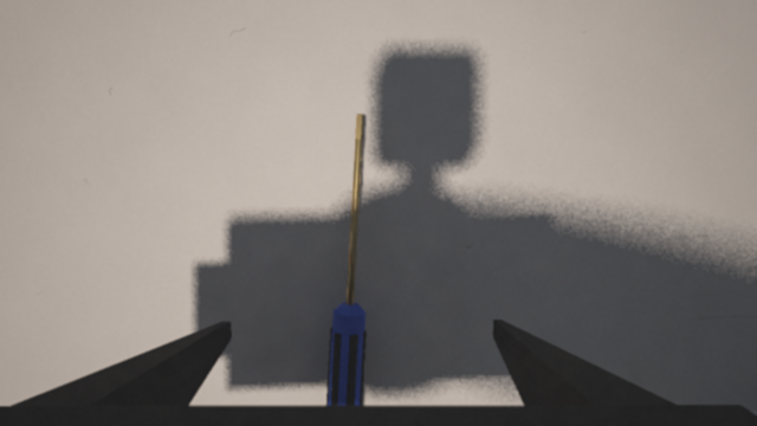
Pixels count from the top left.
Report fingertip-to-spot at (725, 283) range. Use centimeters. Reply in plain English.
The separation between the fingertips and the spot at (725, 283) measures 15.7 centimetres.
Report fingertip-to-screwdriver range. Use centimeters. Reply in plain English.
The separation between the fingertips and the screwdriver measures 0.8 centimetres.
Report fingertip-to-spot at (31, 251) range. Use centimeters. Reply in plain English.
The separation between the fingertips and the spot at (31, 251) measures 13.6 centimetres.
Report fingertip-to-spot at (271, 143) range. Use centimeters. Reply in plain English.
The separation between the fingertips and the spot at (271, 143) measures 8.3 centimetres.
